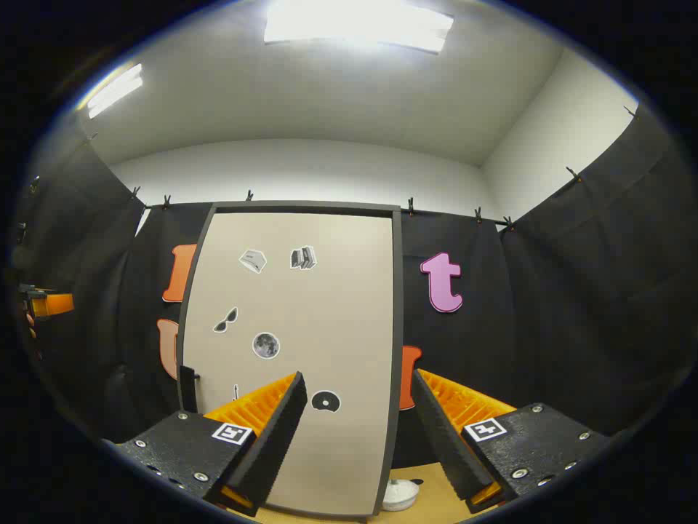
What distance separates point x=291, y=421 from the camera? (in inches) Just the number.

3.7

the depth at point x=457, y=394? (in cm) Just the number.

9.1

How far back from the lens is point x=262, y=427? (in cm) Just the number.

7.2

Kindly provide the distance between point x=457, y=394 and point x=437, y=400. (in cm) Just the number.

1.1

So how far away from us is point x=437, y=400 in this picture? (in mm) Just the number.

91

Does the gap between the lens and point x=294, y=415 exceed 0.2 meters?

no

